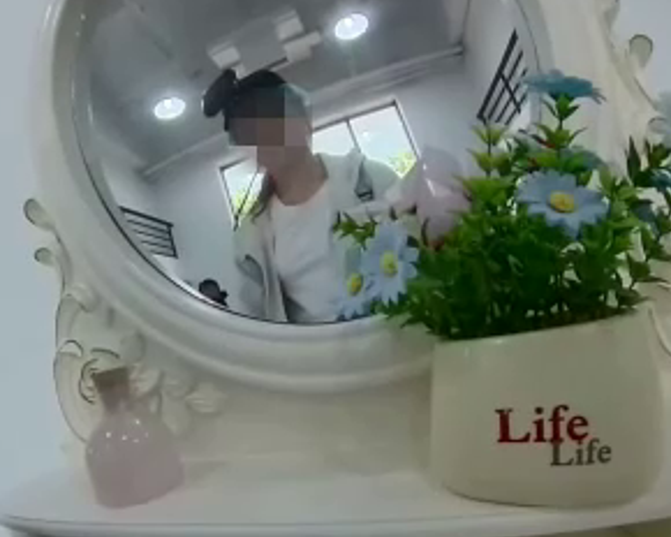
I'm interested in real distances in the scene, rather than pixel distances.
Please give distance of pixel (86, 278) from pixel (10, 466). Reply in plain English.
About 0.396 m, straight-line.

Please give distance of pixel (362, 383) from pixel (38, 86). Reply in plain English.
About 0.466 m, straight-line.

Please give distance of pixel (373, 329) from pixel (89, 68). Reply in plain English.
About 0.429 m, straight-line.

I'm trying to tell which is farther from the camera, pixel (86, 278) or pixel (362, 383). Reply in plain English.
It's pixel (86, 278).

